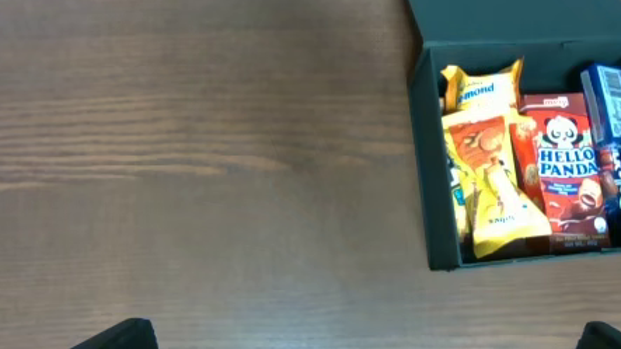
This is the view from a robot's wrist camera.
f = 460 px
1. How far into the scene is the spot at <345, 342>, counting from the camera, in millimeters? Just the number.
395
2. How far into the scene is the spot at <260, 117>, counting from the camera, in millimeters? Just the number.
442
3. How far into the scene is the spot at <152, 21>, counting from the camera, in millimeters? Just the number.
466
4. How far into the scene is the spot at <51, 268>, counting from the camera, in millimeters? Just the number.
417
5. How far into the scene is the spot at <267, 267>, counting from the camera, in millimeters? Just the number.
411
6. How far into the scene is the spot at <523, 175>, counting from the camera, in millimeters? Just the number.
384
